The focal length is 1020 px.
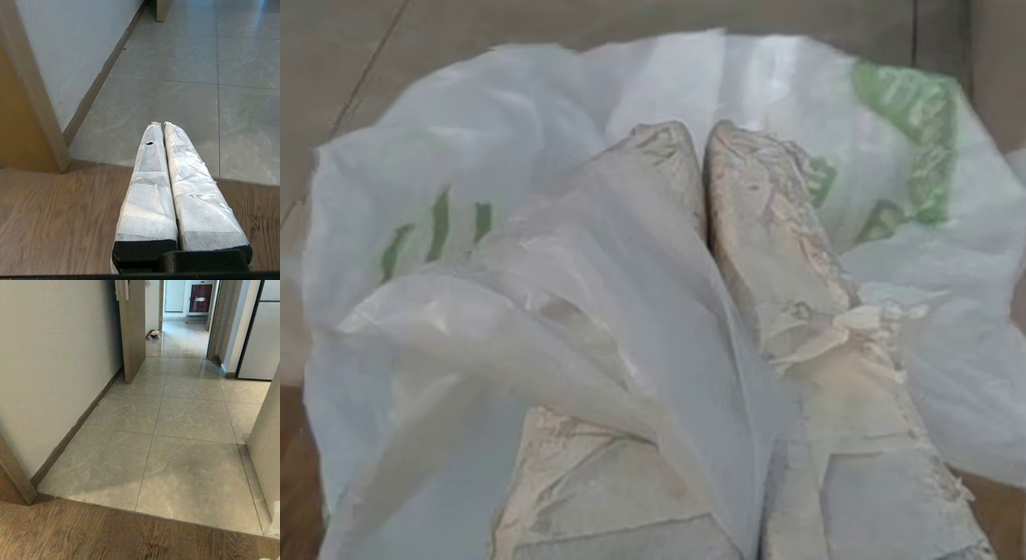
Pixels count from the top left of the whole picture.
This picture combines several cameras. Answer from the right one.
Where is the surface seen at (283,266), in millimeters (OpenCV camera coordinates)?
(-355, -13, 965)

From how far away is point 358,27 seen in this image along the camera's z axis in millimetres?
1198

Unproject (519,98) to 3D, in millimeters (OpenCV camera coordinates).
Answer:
(-35, -46, 259)

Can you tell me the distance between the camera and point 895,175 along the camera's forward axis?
0.794 feet

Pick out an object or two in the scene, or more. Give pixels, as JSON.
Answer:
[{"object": "trash bag", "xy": [574, 309]}]

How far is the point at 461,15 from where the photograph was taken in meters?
1.208

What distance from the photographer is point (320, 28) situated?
1.202 meters

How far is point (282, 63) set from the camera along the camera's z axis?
115.9 centimetres

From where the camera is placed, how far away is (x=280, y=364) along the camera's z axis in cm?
88.8

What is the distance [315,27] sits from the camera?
1.203 meters

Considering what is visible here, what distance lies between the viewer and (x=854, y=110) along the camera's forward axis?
25.6 centimetres
